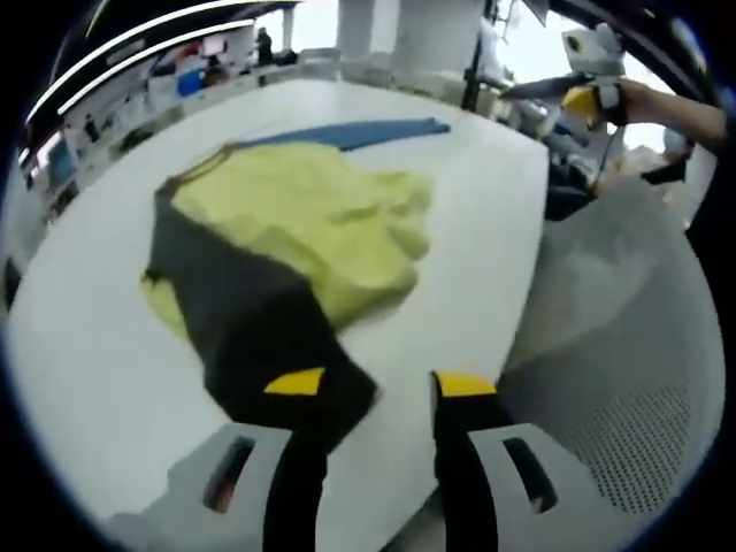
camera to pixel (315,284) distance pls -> about 7 in
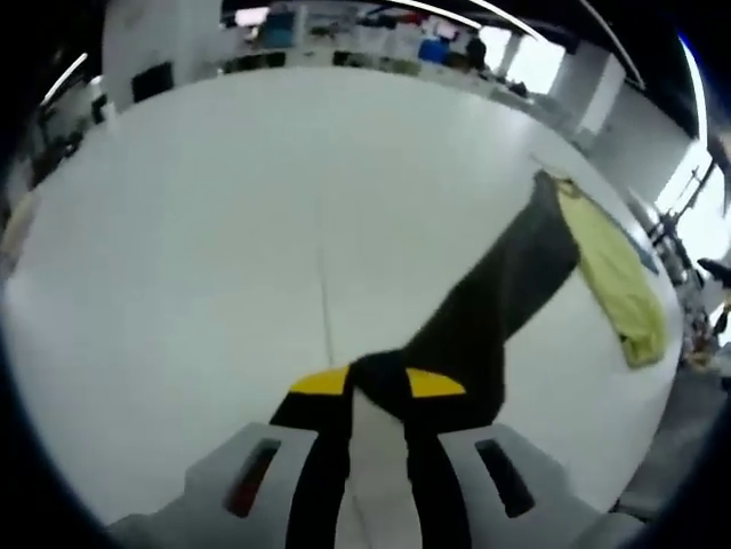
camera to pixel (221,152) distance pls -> about 9 in
